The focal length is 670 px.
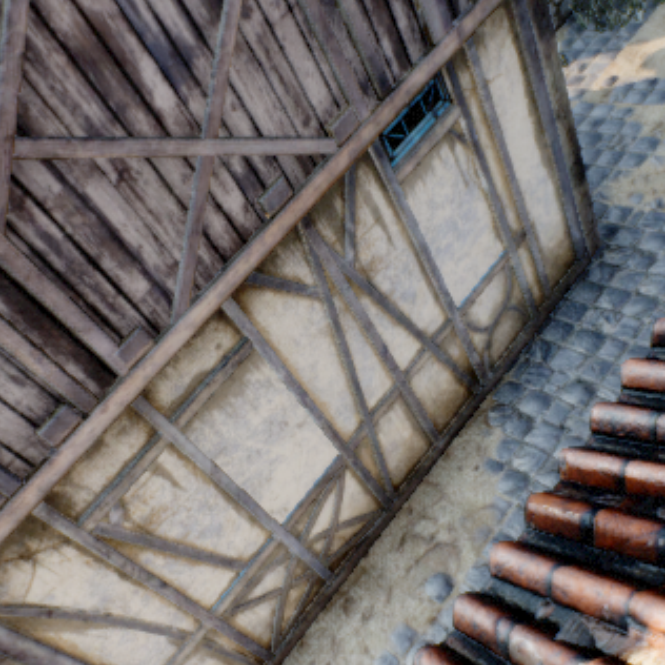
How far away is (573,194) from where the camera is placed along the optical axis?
6.14 m

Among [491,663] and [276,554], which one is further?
[276,554]

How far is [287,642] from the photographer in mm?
5305

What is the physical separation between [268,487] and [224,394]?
90 cm

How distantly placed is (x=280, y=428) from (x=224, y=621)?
58.9 inches

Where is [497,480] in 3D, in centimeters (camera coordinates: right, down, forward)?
(134, 123, 562)

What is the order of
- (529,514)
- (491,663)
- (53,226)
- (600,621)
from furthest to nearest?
(53,226) → (529,514) → (491,663) → (600,621)

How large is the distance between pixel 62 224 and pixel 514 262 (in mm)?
3975

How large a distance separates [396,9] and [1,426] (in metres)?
3.06

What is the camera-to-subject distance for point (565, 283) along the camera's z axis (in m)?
6.48

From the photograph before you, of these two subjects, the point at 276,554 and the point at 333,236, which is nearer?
the point at 333,236

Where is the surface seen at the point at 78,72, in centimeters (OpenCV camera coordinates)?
(-108, -109, 281)

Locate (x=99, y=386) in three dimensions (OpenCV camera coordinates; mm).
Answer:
(-1176, 275, 3300)

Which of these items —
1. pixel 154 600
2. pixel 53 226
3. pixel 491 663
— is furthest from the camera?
pixel 154 600

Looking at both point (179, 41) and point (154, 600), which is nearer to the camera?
point (179, 41)

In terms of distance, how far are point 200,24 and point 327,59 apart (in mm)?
781

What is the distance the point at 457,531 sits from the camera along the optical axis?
5477 mm

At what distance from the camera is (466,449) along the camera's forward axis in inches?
234

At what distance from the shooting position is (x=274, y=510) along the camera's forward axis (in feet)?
15.8

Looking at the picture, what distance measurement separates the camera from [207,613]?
4.61m

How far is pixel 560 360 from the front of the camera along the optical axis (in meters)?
6.12

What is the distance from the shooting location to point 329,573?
5.42m

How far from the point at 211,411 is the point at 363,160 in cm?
187
